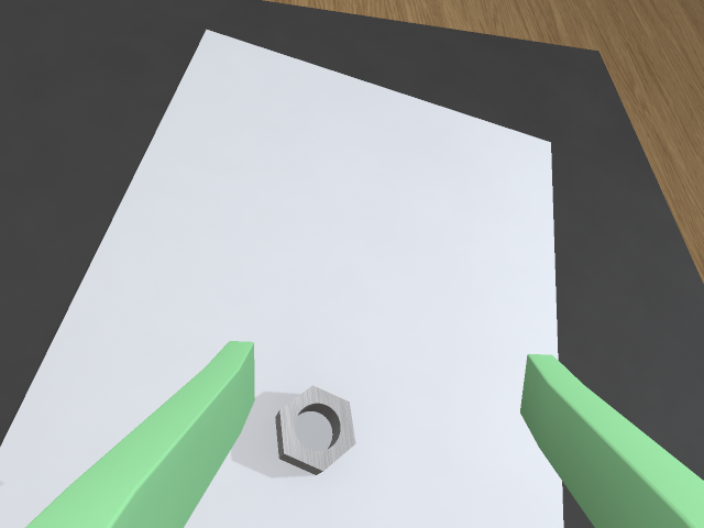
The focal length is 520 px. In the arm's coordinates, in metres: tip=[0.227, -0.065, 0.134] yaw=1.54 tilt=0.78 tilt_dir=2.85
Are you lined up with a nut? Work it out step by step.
Nut: at (336, 419)
Where the gripper would land if lowered vertically: (315, 441)
Gap right in the image ≈ 0.008 m
Gap up in the image ≈ 0.010 m
Image right, in the arm's axes = (cos(yaw), sin(yaw)) = (cos(1.54), sin(1.54)) = (0.031, 1.000)
Image up, in the arm's axes = (-sin(yaw), cos(yaw)) = (-1.000, 0.031)
Move = gap right × image right + gap up × image up = 0.008 × (0.031, 1.000) + 0.010 × (-1.000, 0.031) = (-0.010, 0.008) m
New position = tip + move = (0.227, -0.065) + (-0.010, 0.008) = (0.217, -0.057) m
Length of the move = √((-0.010)² + 0.008²) = 0.013 m
Lined up (within 0.02 m)? 0.013 < 0.02, so yes
